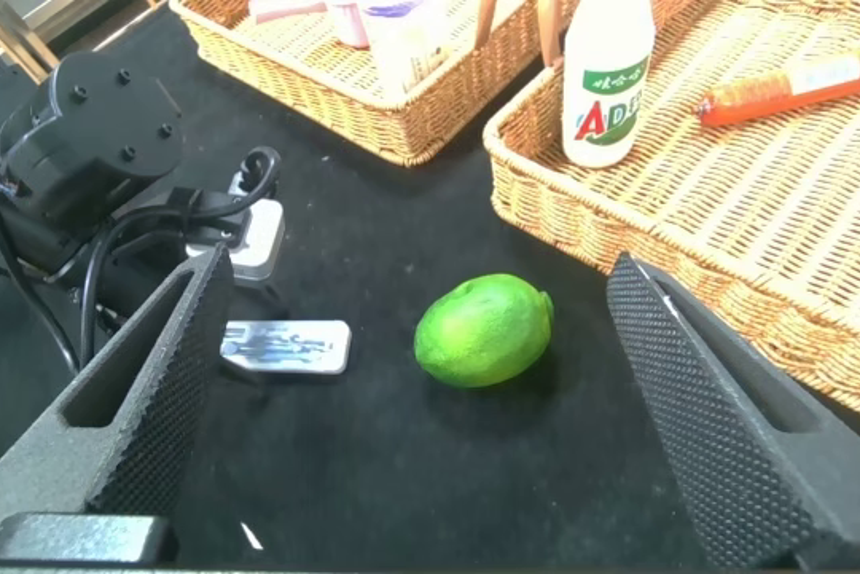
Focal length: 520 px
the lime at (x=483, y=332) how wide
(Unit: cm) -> I'd say 8.2 cm.
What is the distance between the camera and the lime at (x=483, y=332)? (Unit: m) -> I'd say 0.287 m.
